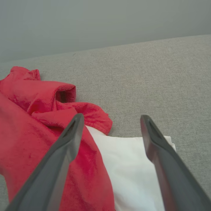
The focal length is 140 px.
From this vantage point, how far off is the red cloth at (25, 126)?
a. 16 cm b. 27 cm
a. 16 cm
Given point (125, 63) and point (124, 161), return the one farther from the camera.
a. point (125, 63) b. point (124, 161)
a. point (125, 63)
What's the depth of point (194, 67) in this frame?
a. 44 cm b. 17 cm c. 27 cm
c. 27 cm
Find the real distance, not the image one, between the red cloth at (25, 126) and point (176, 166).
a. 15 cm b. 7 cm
a. 15 cm
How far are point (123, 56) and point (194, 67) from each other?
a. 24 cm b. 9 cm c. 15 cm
c. 15 cm
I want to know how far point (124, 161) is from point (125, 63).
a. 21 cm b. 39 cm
a. 21 cm
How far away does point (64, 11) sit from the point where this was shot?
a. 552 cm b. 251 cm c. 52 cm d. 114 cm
c. 52 cm
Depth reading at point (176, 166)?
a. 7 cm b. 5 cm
a. 7 cm
